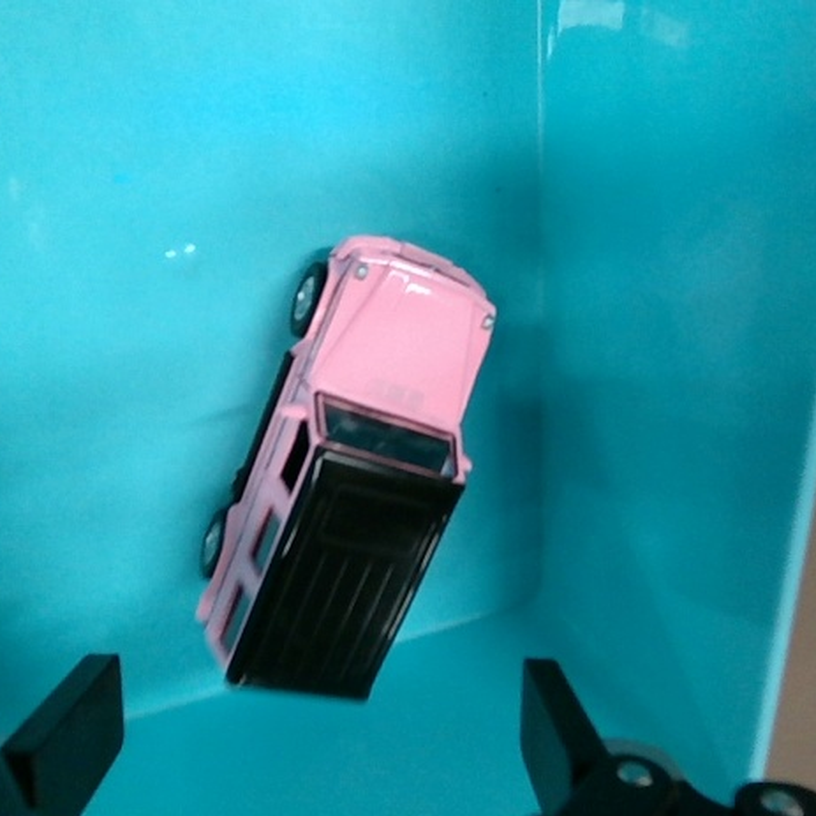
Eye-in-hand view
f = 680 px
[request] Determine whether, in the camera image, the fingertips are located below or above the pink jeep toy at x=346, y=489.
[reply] below
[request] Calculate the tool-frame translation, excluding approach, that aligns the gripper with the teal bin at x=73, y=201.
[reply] left by 6.6 centimetres / up by 11.5 centimetres
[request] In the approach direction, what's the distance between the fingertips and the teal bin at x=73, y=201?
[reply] 2.4 centimetres
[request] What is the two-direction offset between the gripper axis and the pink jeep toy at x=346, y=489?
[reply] right by 0.4 centimetres / up by 4.3 centimetres
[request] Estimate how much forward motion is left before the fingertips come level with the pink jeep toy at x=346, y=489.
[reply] 1.2 centimetres
